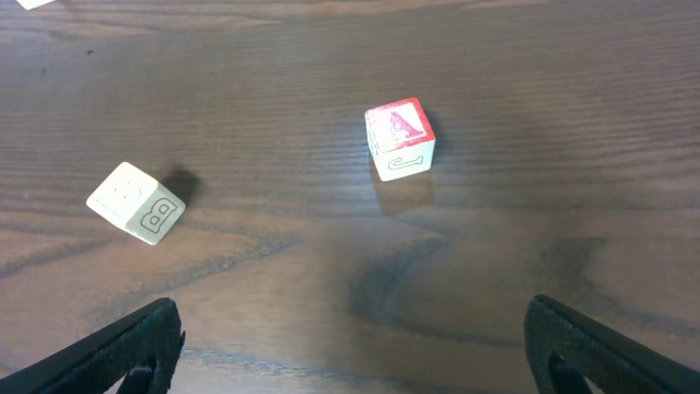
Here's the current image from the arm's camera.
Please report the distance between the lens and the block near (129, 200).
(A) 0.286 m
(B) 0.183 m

(B) 0.183 m

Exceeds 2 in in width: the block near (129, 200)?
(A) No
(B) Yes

(A) No

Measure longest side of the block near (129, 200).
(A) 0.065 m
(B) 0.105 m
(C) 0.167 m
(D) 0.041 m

(D) 0.041 m

